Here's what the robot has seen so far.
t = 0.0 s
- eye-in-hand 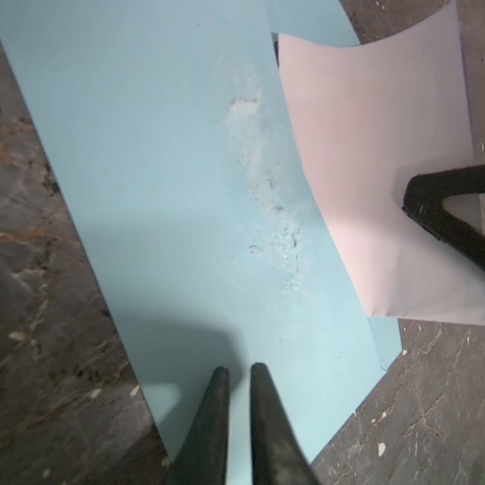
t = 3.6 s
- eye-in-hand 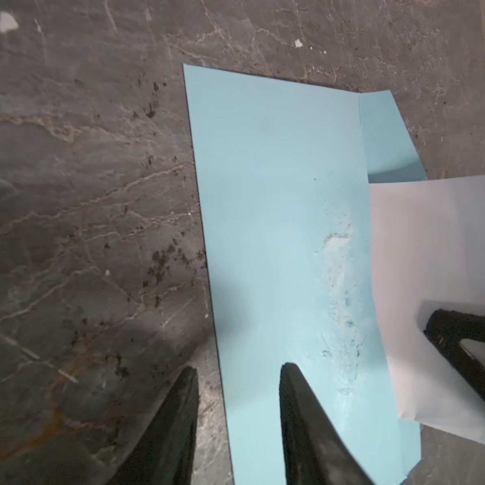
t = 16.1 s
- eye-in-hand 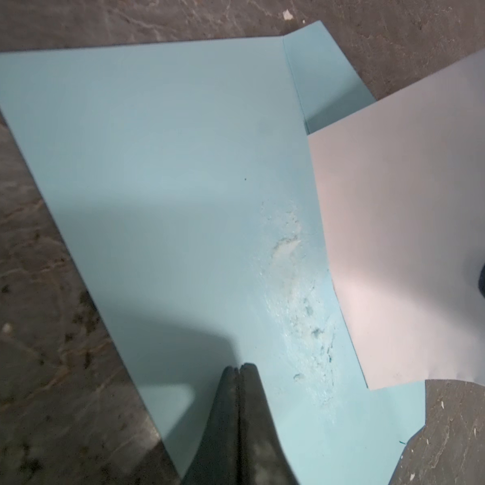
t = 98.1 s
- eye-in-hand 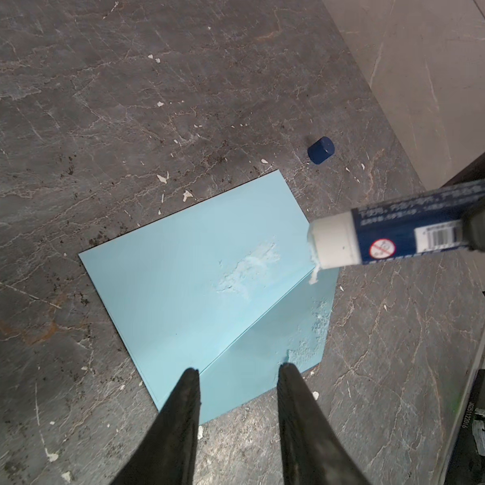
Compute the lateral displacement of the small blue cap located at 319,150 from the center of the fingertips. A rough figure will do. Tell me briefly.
Just about 11 centimetres to the right.
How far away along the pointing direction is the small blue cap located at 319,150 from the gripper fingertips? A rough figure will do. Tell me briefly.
Roughly 29 centimetres ahead of the tips.
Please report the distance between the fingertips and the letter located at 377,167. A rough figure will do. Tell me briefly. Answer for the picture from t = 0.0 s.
11 centimetres from the fingertips.
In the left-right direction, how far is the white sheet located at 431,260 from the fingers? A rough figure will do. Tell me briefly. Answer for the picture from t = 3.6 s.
10 centimetres to the right, approximately.
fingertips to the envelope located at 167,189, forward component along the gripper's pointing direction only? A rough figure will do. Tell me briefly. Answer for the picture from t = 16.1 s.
Roughly 2 centimetres.
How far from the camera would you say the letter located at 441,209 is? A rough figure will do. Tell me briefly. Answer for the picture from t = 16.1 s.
10 centimetres or so.
